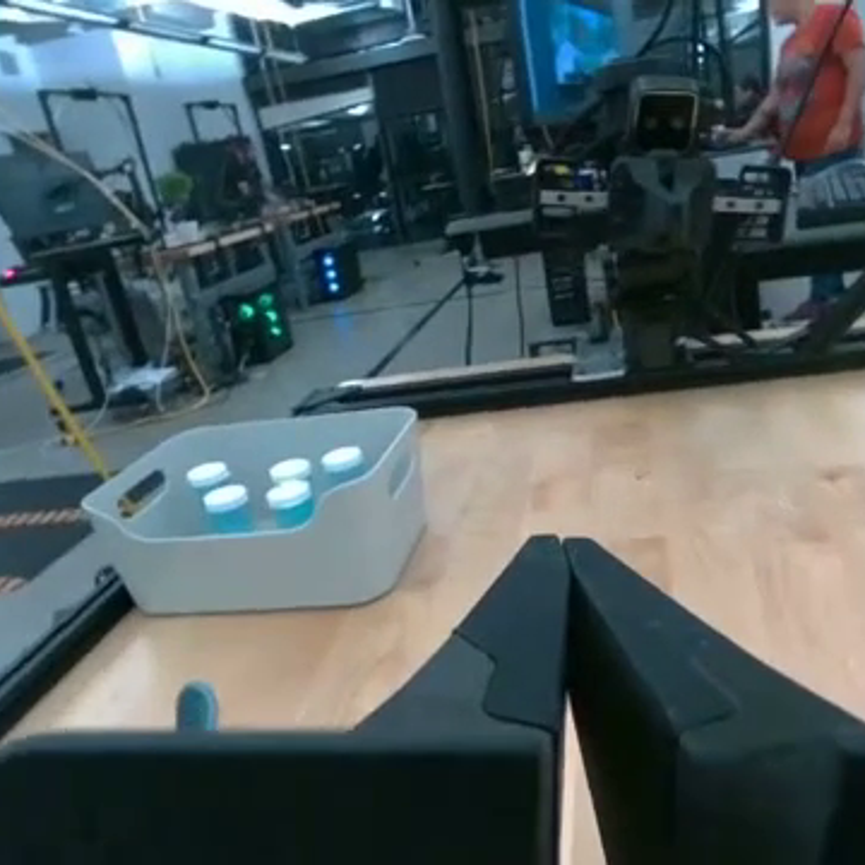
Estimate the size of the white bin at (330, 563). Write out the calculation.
Physical span ≈ 19.8 cm
Edges: (100, 533), (422, 501)
Apparent span = √((422 - 100)² + (533 - 501)²) = 324 px
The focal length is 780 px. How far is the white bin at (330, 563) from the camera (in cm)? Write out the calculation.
Depth = focal length × physical span / apparent span = 780 × 19.8 / 324 = 47.7 cm
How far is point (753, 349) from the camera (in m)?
0.73
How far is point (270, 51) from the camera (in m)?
4.65
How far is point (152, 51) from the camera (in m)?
4.69
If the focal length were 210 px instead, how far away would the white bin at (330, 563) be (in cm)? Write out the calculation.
Depth = focal length × physical span / apparent span = 210 × 19.8 / 324 = 12.8 cm
